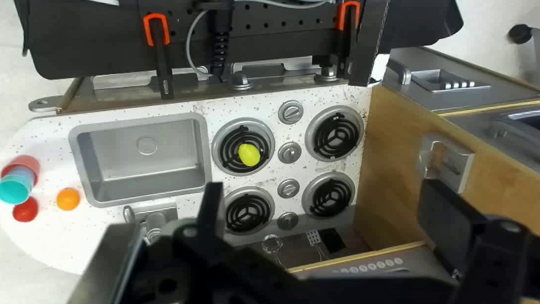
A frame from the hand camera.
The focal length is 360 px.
For the round orange toy at (x=68, y=199) and the point at (x=449, y=153), which is farther from the camera?
the round orange toy at (x=68, y=199)
Is the sink at (x=156, y=166) nearer than 200 centimeters to the camera or not?
yes
How much further from the lens than the point at (x=74, y=161) is the point at (x=280, y=184)? Give it in centimeters.
15.7 centimeters
Is it the point at (x=31, y=160) or the point at (x=374, y=230) that's closer to the camera?
the point at (x=31, y=160)
If you stretched a string from the round orange toy at (x=68, y=199) straight to the sink at (x=156, y=166), how long would it be? Give it in centimeters.
18.4 centimeters
Tell me the distance from the viewpoint to the point at (x=313, y=131). Give it in centimeters.
76.6 centimeters
